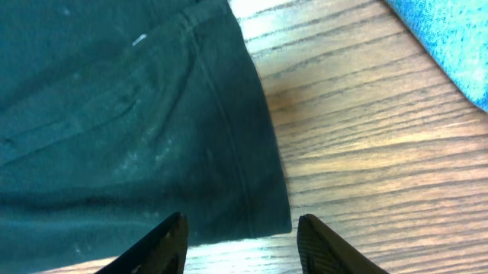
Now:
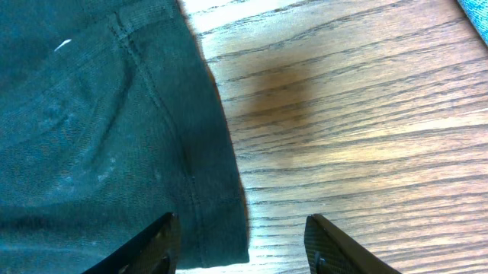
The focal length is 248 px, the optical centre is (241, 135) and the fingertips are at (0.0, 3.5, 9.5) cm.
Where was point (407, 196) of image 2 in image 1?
[392, 201]
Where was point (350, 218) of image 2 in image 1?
[343, 221]
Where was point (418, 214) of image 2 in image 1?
[404, 217]
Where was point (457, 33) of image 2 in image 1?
[421, 64]
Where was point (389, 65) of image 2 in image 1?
[367, 89]
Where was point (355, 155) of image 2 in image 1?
[344, 165]
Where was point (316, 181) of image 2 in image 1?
[312, 188]
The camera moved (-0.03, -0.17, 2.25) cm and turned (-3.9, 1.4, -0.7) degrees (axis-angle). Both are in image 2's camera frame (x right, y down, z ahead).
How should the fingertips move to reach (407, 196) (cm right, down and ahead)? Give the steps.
Same point in image 1: (392, 201)
Lens distortion: small
Without the rotation = (392, 201) rotated by (3.9, -1.4, 0.7) degrees = (381, 184)
Disparity in x = 381 - 407 = -26 px
Pixels from centre = 381 - 241 = 140 px
Depth = (focal length · move right - pixels from centre · move ahead) / disparity = (248 · (-0.03) - 140 · 2.25) / (-26) = (-7.44 - 315) / (-26) = -322.44 / (-26) = 12.4 cm
Right of the camera = (x - centre x) · depth / focal length = (407 - 241) · 12.4 / 248 = 8.3 cm
Down from the camera = (y - centre y) · depth / focal length = (196 - 135) · 12.4 / 248 = 3.0 cm
From the fingertips = (right, down, depth) - fingertips = (8.3, 3.0, 12.4) - (0.0, 3.5, 9.5) = (8.3, -0.5, 2.9) cm
Between the fingers? no
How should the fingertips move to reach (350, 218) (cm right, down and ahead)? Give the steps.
Same point in image 1: (343, 221)
Lens distortion: small
Without the rotation = (343, 221) rotated by (3.9, -1.4, 0.7) degrees = (333, 203)
Disparity in x = 333 - 350 = -17 px
Pixels from centre = 333 - 241 = 92 px
Depth = (focal length · move right - pixels from centre · move ahead) / disparity = (248 · (-0.03) - 92 · 2.25) / (-17) = (-7.44 - 207) / (-17) = -214.44 / (-17) = 12.6 cm
Right of the camera = (x - centre x) · depth / focal length = (350 - 241) · 12.6 / 248 = 5.5 cm
Down from the camera = (y - centre y) · depth / focal length = (218 - 135) · 12.6 / 248 = 4.2 cm
From the fingertips = (right, down, depth) - fingertips = (5.5, 4.2, 12.6) - (0.0, 3.5, 9.5) = (5.5, 0.7, 3.1) cm
Between the fingers? no
